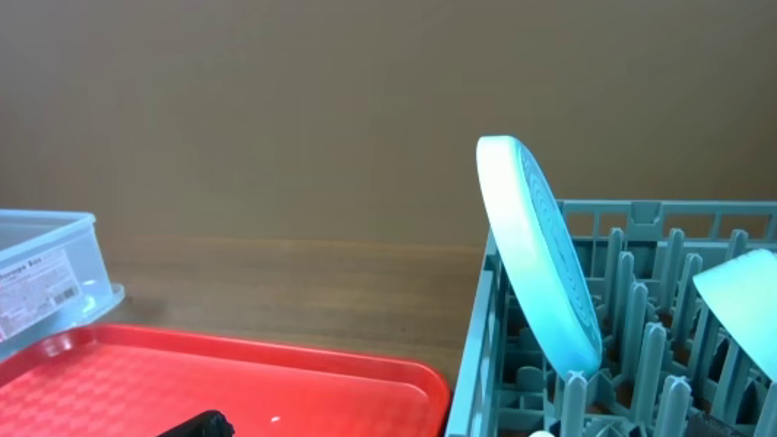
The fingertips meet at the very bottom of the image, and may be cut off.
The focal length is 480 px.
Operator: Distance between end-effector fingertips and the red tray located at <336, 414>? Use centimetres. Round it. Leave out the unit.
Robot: 29
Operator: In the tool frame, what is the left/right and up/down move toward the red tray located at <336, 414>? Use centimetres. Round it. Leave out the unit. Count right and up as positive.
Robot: -9, -18
